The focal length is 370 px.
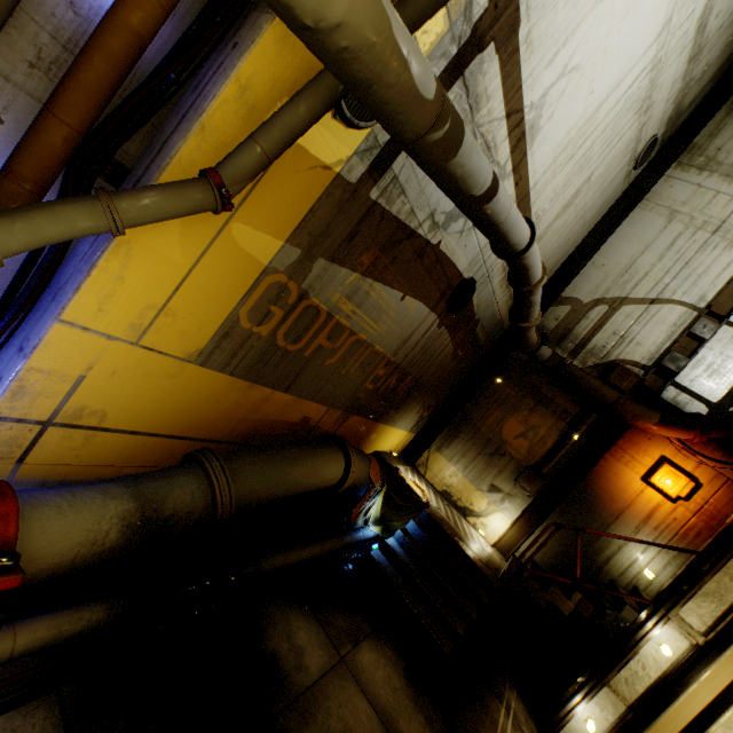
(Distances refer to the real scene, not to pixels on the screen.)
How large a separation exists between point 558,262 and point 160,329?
33.8ft

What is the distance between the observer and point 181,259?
3391 mm

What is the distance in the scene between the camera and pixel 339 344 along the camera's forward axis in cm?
579

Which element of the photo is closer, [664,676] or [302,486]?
[302,486]

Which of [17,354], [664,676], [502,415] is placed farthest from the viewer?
[502,415]

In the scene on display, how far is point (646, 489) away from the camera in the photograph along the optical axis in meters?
8.58

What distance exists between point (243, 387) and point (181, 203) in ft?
8.82

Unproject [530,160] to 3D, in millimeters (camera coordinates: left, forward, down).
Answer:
(-2811, 6270, -3517)

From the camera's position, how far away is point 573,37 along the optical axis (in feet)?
16.8

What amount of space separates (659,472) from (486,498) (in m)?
3.97

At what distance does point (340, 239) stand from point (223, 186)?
1.87 meters

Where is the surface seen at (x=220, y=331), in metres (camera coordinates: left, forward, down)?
(1.66, 4.16, -0.40)

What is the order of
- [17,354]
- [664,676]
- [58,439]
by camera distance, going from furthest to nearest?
1. [664,676]
2. [58,439]
3. [17,354]

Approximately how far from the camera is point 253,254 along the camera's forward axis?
3854 millimetres

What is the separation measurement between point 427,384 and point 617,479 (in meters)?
5.08

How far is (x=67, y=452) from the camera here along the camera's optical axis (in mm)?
3799

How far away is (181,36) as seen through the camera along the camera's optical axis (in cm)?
283

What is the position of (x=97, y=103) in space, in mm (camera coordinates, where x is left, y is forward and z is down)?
(1801, 2457, -1762)

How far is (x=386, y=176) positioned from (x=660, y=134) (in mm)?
9798

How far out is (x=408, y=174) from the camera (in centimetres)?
461

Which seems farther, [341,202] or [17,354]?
[341,202]

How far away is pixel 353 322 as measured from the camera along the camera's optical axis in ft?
18.7

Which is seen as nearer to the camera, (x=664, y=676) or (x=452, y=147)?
(x=452, y=147)
